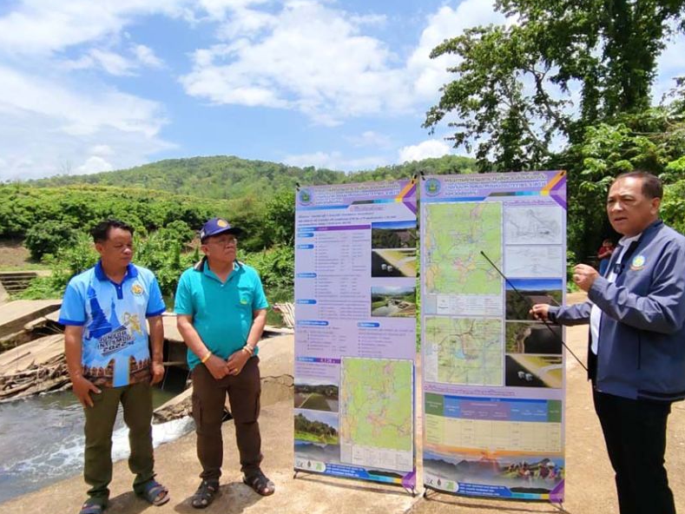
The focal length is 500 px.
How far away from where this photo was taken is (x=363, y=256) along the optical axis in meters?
3.11

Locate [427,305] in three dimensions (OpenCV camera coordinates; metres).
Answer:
(0.51, 0.29, 2.95)

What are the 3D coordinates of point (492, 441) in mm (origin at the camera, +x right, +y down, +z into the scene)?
(870, 1068, 2811)

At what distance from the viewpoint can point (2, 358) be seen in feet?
37.9

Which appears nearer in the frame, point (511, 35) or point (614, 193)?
point (614, 193)

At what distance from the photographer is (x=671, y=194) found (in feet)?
26.1

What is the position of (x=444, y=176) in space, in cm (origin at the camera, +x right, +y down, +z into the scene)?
(62, -48, 296)

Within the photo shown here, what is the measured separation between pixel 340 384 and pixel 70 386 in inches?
385

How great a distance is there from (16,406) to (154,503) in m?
8.48

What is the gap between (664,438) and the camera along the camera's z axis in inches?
77.1

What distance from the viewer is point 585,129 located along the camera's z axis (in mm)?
14859

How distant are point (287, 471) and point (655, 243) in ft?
8.97

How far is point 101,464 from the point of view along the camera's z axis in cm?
300

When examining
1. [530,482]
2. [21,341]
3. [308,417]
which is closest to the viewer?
[530,482]

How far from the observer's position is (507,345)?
2.78m

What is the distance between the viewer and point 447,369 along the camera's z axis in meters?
2.91

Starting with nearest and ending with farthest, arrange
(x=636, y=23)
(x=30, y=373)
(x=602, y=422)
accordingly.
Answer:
(x=602, y=422)
(x=30, y=373)
(x=636, y=23)

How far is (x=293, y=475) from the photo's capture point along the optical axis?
3380 millimetres

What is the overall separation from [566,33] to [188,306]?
1773 cm

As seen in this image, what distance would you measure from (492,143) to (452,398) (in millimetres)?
17345

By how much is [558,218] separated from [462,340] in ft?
2.89

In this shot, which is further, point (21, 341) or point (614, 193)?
point (21, 341)

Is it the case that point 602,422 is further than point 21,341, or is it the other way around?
point 21,341
